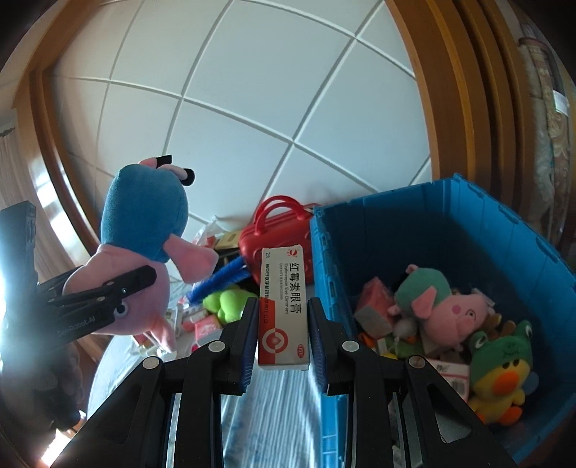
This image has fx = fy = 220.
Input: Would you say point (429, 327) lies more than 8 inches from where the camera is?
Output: Yes.
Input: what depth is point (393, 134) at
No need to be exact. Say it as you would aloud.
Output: Twenty-one inches.
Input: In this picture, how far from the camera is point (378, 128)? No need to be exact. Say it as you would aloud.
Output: Twenty-one inches.
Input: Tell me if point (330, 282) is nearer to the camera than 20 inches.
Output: Yes.
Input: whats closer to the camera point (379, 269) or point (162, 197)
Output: Point (162, 197).
